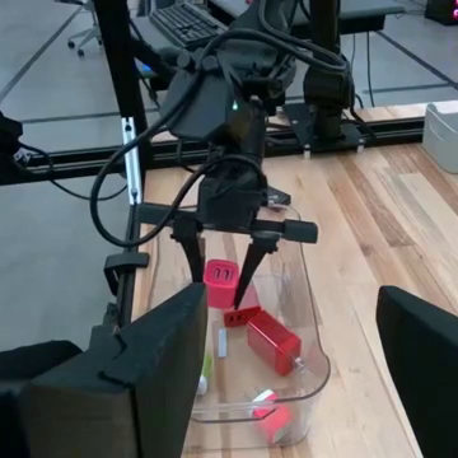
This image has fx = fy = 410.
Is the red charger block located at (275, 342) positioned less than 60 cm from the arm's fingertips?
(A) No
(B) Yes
B
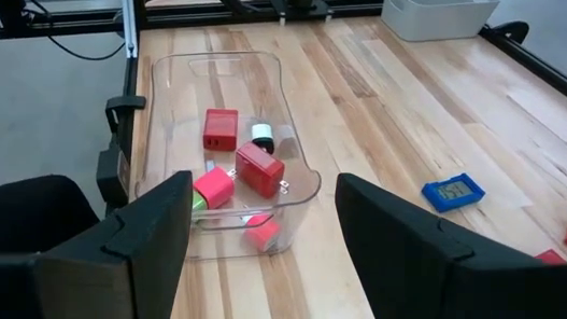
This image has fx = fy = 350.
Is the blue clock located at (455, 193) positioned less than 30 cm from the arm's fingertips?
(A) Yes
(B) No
B
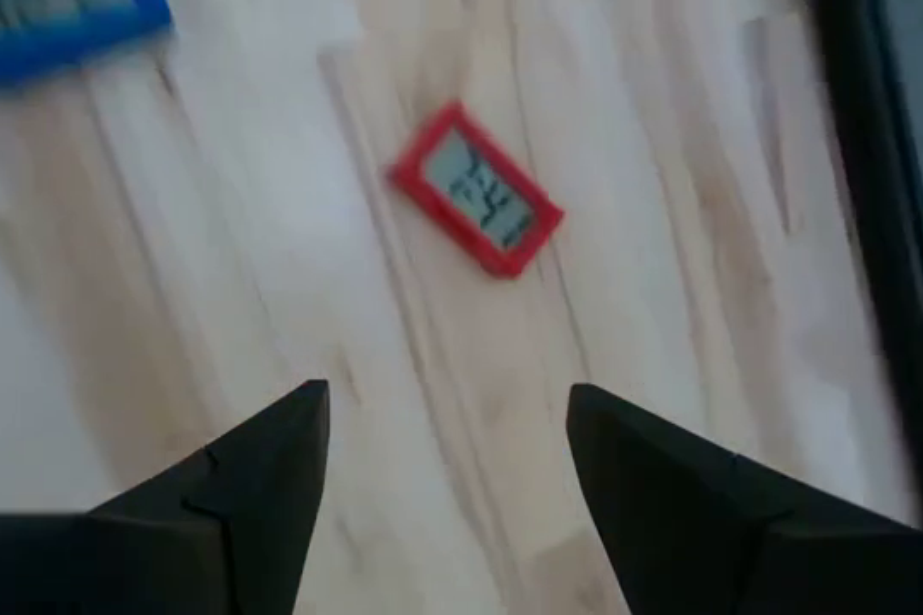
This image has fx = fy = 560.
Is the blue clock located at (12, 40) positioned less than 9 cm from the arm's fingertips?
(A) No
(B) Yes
A
